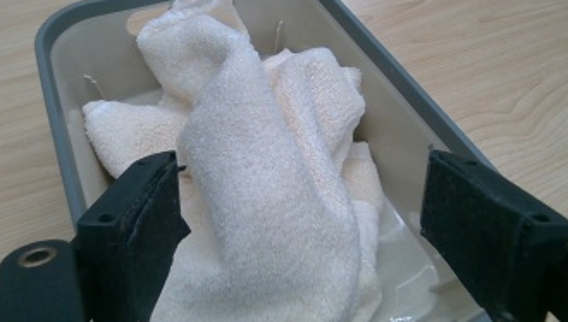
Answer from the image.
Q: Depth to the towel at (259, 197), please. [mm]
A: approx. 157 mm
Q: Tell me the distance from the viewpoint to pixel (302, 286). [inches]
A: approx. 6.0 in
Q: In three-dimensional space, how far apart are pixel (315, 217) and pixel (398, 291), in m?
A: approx. 0.118 m
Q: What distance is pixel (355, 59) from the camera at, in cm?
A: approx. 25.6 cm
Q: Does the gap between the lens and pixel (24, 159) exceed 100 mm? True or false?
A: true
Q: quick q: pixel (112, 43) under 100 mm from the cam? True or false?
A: false
